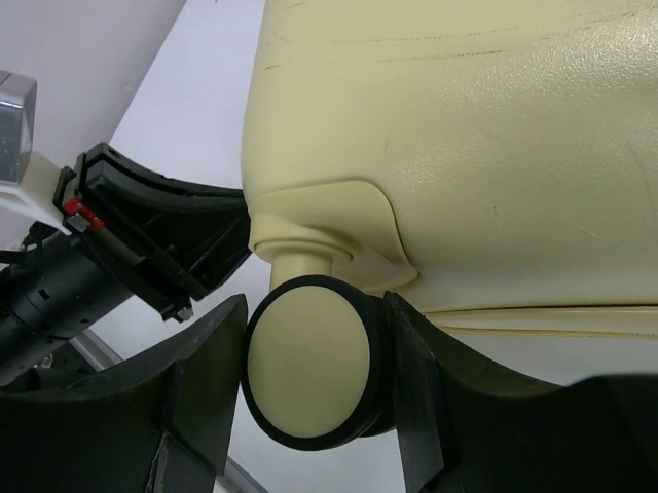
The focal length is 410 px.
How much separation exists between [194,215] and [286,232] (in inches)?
4.47

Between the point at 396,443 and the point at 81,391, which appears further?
the point at 396,443

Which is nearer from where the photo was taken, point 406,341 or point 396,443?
point 406,341

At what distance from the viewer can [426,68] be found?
12.7 cm

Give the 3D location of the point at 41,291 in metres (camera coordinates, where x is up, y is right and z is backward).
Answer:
(-0.023, -0.163, -0.226)

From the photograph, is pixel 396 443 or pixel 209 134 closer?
pixel 396 443

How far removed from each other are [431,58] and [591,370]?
0.228 m

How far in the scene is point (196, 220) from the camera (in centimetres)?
24.5

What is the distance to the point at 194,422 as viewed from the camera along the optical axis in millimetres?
91

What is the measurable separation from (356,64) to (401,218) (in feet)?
0.177

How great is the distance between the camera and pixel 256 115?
0.511 ft

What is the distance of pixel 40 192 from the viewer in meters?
0.193

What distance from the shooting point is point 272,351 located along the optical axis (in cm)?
12.7

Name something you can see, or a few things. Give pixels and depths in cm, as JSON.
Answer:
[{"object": "yellow-and-black wheel", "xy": [309, 370], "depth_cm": 12.2}]

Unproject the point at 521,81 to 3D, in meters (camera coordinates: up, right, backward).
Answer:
(0.049, 0.055, -0.117)

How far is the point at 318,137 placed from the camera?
0.469 feet

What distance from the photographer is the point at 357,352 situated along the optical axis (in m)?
0.119

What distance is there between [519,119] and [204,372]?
11.2 cm
